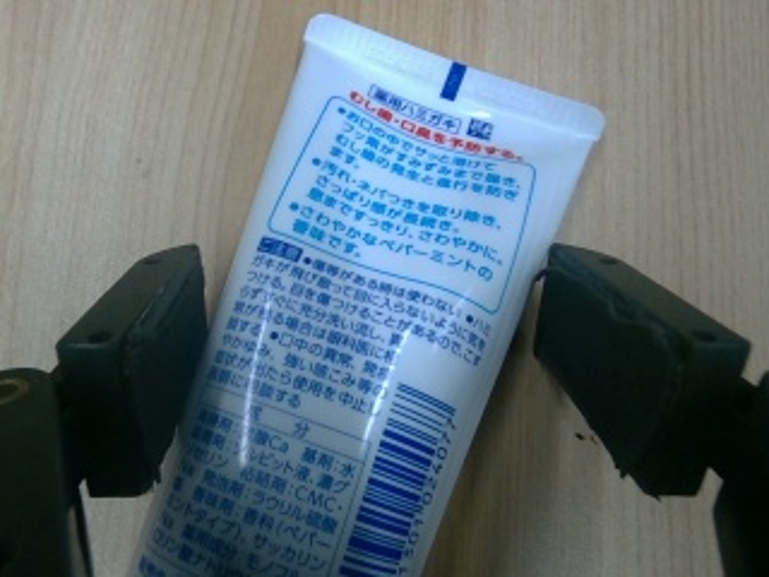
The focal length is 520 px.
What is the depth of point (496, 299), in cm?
8.7
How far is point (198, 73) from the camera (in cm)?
11.1
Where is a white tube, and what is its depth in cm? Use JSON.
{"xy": [390, 349], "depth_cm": 8.1}
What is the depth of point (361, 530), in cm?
7.8
